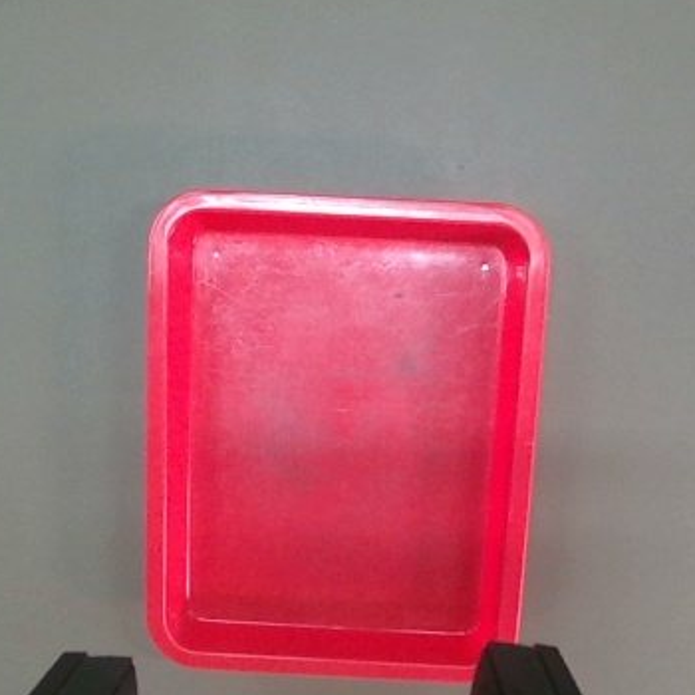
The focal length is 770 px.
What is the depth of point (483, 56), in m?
0.512
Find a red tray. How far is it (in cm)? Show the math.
Position in the image: (342, 406)
Opposite edges: (330, 673), (351, 198)
Span in pixels = √((351 - 330)² + (673 - 198)²) = 475 px
Physical span ≈ 33.1 cm
Depth = focal length · physical span / span in pixels = 770 · 33.1 / 475 = 53.7 cm
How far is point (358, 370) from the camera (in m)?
0.545
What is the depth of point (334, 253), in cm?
53.3
